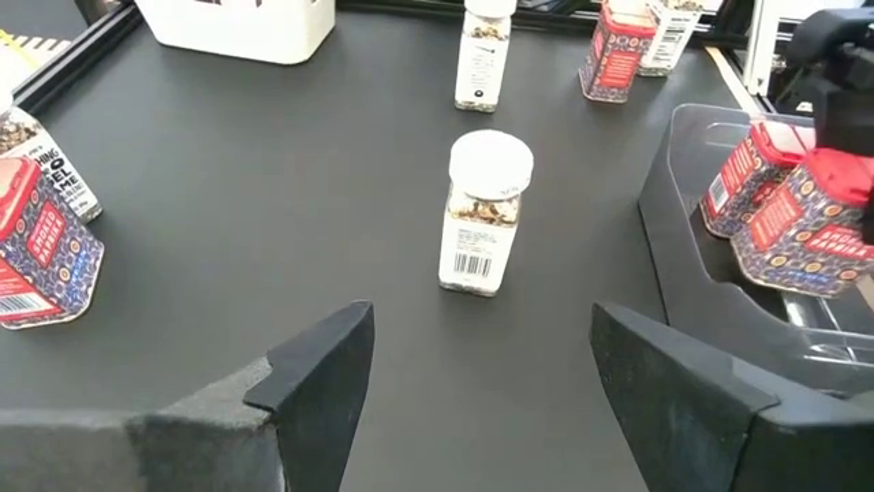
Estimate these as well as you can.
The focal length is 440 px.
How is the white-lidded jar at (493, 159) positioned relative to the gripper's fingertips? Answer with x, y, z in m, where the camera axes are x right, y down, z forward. [0.019, -0.069, 0.132]
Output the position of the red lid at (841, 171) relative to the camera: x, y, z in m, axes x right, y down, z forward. [0.233, -0.046, 0.254]
